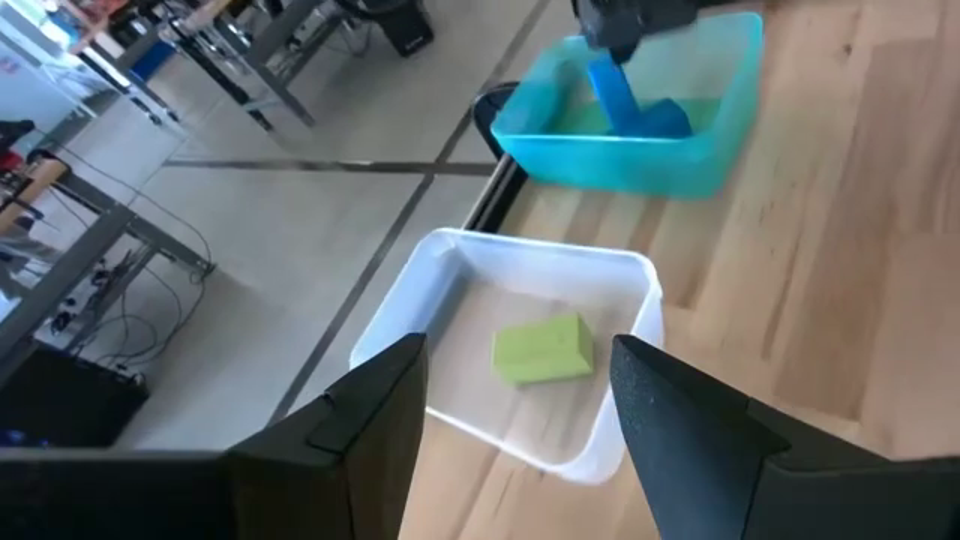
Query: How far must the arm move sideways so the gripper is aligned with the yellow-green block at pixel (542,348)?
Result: right by 2.7cm
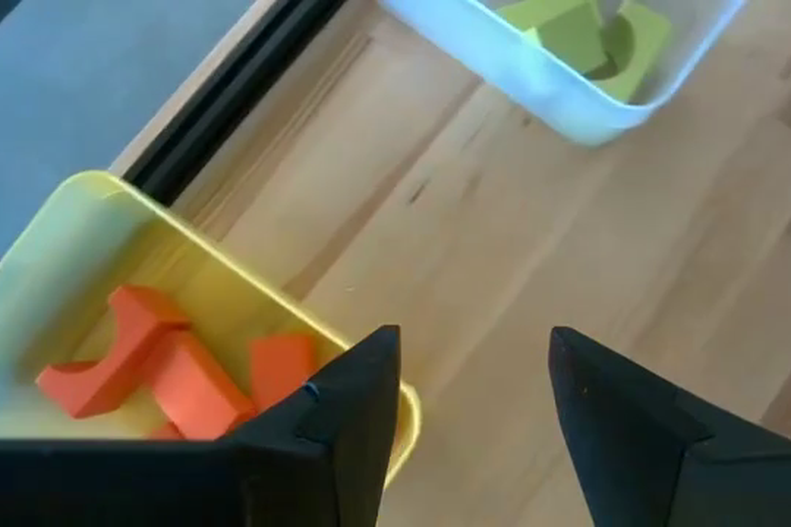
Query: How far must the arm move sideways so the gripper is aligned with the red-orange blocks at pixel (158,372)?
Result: left by 15.1cm
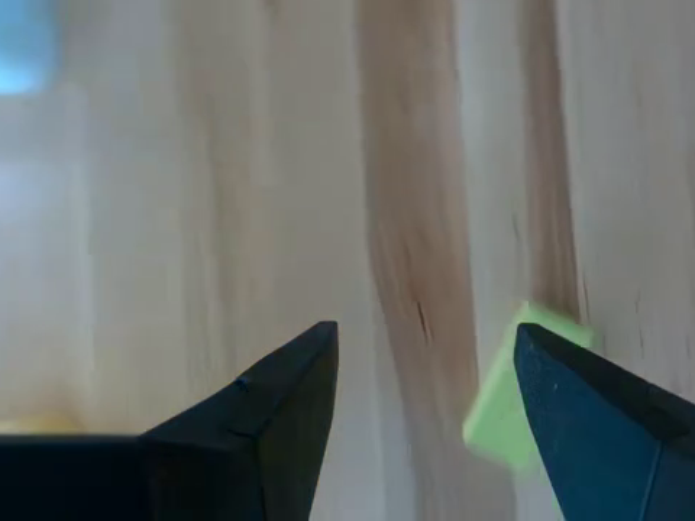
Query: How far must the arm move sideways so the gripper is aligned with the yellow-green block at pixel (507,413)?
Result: right by 3.8cm
